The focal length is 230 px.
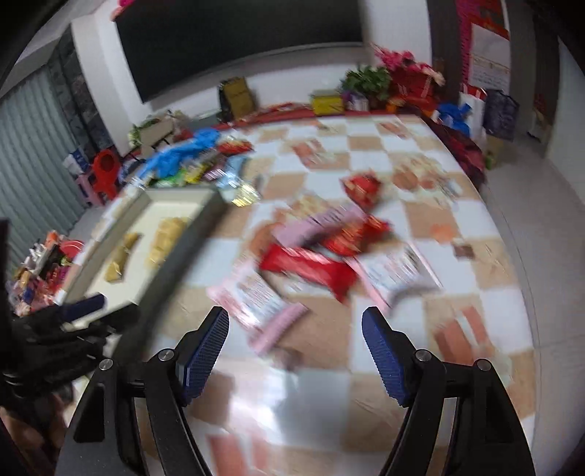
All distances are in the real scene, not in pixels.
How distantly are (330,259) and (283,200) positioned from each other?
0.128 metres

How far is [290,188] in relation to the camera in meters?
0.301

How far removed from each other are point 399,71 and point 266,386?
1471 millimetres

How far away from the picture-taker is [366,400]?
0.133 m

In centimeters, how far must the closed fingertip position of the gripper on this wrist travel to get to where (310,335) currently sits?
5.6

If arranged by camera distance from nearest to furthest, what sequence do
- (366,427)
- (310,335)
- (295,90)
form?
(366,427)
(310,335)
(295,90)

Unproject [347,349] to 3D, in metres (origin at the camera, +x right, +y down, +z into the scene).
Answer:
(0.041, 0.077, 0.161)

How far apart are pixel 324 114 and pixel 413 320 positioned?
1.252 metres

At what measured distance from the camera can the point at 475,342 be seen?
0.134 m

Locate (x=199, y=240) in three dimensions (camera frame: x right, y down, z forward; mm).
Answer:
(-118, -13, 259)

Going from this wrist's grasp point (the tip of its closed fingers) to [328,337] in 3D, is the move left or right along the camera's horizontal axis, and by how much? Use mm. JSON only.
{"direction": "right", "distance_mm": 26}

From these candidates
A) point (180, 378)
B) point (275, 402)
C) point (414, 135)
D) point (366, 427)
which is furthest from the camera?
point (414, 135)

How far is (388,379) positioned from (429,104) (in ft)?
4.711

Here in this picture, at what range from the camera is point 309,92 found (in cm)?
127.3

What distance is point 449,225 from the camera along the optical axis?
0.212 meters

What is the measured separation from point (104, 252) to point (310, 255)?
1.163 ft

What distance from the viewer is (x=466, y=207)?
22.0 cm

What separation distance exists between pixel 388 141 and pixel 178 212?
37.8cm

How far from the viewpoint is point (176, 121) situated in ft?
4.441

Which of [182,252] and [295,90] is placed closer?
[182,252]

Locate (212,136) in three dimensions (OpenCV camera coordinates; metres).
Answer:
(-0.197, -0.272, 0.466)

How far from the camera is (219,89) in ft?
3.667

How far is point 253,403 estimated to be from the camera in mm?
144

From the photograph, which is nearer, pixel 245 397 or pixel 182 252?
pixel 245 397

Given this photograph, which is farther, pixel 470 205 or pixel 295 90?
pixel 295 90

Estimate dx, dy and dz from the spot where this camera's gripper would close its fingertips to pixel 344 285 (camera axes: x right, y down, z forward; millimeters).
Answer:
(40, -7, 56)

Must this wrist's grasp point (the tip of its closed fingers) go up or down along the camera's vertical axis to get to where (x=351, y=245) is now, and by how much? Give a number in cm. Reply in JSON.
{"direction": "up", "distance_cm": 4.1}
